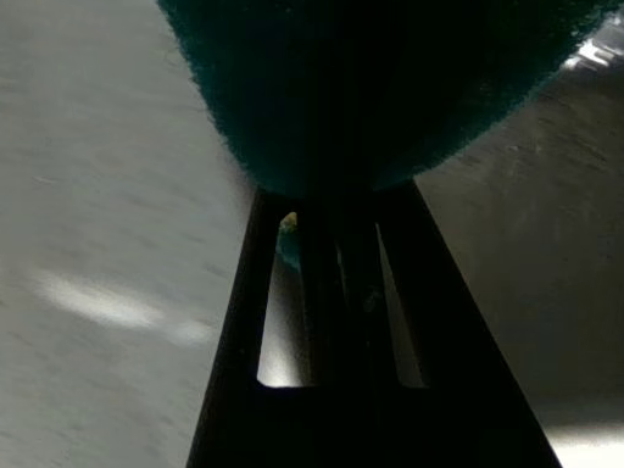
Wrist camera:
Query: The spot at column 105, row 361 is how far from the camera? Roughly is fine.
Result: It's 25 cm away.
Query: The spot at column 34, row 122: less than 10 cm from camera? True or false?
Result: False.
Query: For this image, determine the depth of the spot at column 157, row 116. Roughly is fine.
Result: Maybe 19 cm.
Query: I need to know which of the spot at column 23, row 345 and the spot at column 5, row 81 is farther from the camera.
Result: The spot at column 23, row 345 is further.
